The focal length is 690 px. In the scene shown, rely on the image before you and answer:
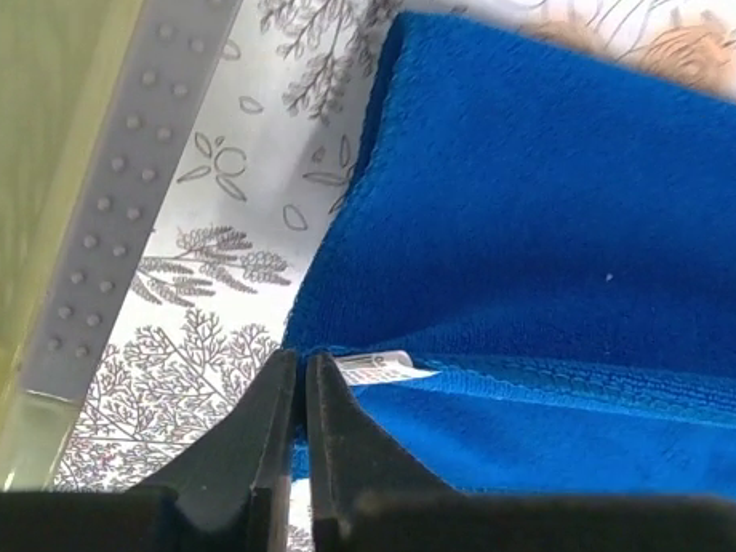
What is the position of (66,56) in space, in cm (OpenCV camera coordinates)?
(-7.2, -5.2, 15.8)

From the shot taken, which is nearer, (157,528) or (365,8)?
(157,528)

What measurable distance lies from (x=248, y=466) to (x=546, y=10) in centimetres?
14.5

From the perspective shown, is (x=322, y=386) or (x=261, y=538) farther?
(x=322, y=386)

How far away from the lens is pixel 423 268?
7.32 inches

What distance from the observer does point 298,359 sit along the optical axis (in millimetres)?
137

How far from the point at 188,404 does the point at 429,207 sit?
9.9cm

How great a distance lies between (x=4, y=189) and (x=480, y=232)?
0.412 ft

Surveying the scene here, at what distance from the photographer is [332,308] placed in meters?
0.18

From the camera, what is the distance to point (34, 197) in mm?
172

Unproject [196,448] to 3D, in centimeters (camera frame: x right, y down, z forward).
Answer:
(-2.3, 2.3, 9.0)

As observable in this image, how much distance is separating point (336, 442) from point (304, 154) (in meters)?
0.11

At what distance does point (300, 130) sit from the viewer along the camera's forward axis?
7.09 inches

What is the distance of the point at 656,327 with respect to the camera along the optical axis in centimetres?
20.4

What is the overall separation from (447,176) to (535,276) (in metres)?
0.04

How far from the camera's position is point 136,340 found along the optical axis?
200 millimetres

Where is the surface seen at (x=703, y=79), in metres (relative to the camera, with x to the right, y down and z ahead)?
(0.092, -0.055, 0.198)

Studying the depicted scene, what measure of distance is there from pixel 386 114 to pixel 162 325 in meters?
0.09

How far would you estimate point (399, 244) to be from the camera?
7.17 inches

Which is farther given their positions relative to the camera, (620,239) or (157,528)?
(620,239)

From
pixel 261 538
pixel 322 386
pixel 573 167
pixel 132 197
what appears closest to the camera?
pixel 261 538

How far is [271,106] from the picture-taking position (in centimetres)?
17.5

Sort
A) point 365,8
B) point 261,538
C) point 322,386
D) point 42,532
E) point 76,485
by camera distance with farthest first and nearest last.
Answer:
point 76,485
point 365,8
point 322,386
point 261,538
point 42,532
